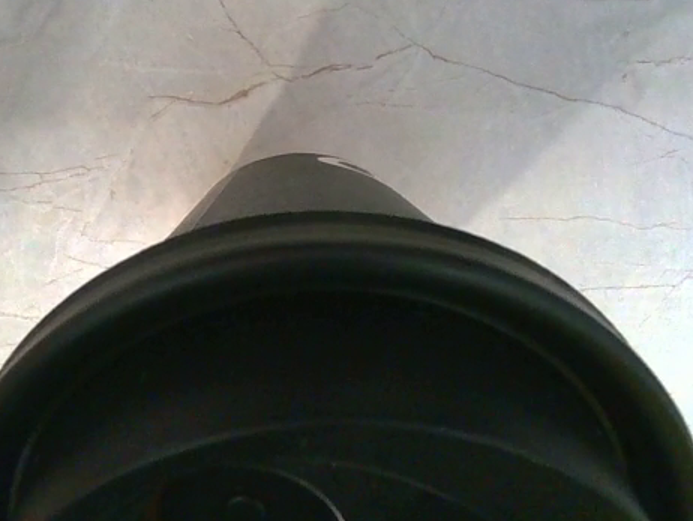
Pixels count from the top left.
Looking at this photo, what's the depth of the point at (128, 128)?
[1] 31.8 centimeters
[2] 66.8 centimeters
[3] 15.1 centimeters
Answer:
3
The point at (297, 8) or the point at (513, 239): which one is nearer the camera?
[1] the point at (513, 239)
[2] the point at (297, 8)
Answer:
2
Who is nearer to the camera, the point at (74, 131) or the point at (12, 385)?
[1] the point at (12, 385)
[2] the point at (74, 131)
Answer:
1
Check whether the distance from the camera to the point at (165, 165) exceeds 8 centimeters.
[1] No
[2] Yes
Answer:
2
